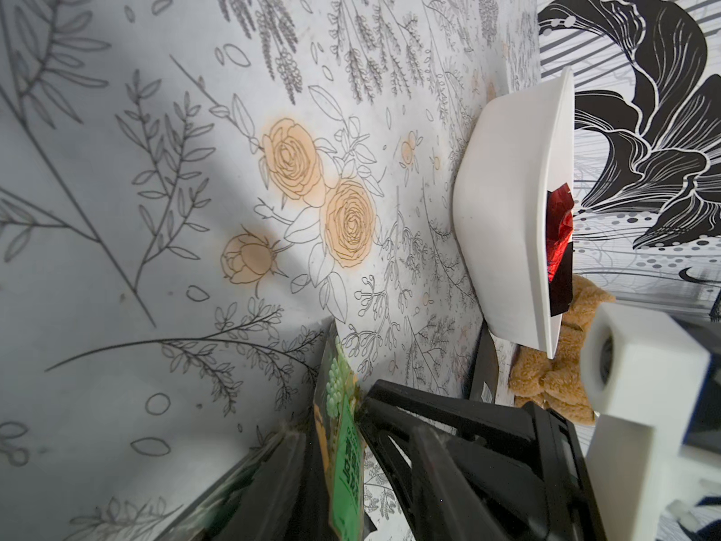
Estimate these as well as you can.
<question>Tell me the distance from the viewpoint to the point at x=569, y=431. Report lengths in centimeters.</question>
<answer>That's 15.7 centimeters.</answer>
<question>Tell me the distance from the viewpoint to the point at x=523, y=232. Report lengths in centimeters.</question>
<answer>That's 20.5 centimeters.</answer>
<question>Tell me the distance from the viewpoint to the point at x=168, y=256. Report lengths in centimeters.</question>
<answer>That's 8.4 centimeters.</answer>
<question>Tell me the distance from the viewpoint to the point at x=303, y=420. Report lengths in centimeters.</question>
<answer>That's 13.0 centimeters.</answer>
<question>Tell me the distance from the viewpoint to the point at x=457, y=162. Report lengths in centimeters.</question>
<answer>That's 24.5 centimeters.</answer>
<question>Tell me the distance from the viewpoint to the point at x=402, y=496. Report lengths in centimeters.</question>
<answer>That's 14.6 centimeters.</answer>
